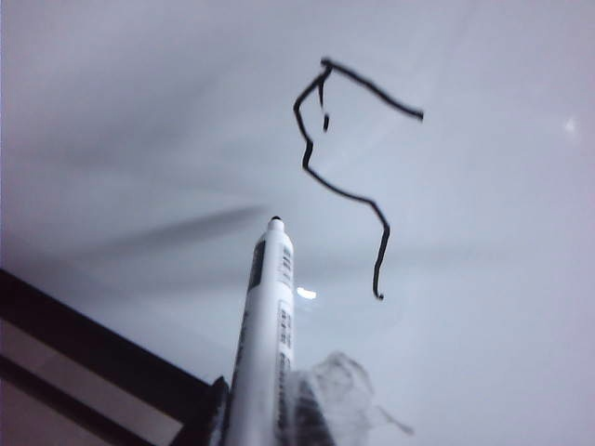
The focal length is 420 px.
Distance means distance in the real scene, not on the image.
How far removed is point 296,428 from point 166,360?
1.096 ft

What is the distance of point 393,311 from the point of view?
0.711 feet

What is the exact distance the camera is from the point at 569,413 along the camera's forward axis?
0.210 m

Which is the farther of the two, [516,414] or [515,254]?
[516,414]

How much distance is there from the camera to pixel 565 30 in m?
0.116

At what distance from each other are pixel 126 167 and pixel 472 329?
0.197 metres

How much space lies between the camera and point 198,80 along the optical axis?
177 mm

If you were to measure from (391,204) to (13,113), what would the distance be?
0.729ft

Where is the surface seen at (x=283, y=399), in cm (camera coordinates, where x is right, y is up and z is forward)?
(-0.4, -3.8, 9.0)

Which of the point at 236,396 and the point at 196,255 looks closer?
the point at 236,396

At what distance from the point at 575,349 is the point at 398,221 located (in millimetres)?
96

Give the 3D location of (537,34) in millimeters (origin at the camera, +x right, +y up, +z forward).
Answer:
(66, 53, 120)

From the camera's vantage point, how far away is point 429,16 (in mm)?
128

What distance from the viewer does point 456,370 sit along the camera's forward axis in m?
0.225

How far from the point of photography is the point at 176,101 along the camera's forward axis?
0.620ft

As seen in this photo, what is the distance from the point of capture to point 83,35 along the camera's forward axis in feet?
0.615

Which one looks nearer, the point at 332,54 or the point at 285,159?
the point at 332,54
